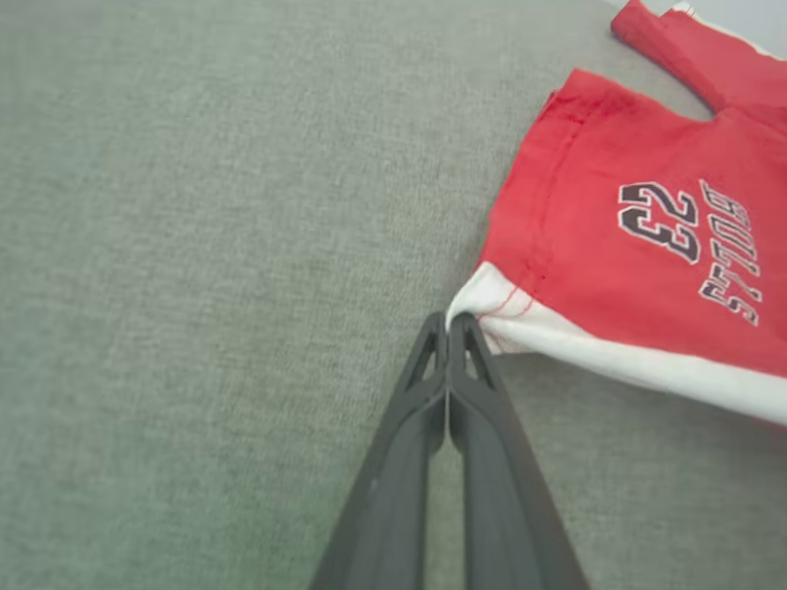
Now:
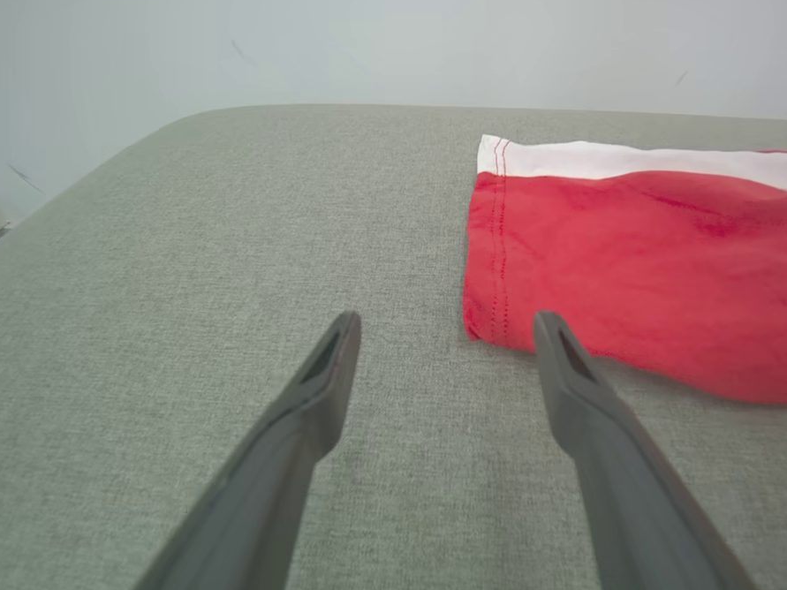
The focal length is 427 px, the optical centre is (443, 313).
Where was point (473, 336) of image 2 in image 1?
moved
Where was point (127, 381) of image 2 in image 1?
[21, 145]
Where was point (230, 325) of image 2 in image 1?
[167, 104]
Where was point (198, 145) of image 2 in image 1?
out of view
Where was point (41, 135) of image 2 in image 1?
out of view
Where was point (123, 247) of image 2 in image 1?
[25, 1]
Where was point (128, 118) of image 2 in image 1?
out of view
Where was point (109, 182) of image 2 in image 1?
out of view
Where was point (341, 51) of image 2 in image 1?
out of view
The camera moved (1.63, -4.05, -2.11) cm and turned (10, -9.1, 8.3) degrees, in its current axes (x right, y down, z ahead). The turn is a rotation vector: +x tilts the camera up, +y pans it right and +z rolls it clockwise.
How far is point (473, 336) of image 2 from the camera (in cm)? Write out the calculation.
In image 1: it moved, so can't triangulate
Estimated depth ≈ 19.1 cm
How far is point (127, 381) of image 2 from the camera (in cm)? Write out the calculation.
In image 1: (21, 145)
Lens distortion: too large to triangulate
Estimated depth ≈ 18.1 cm
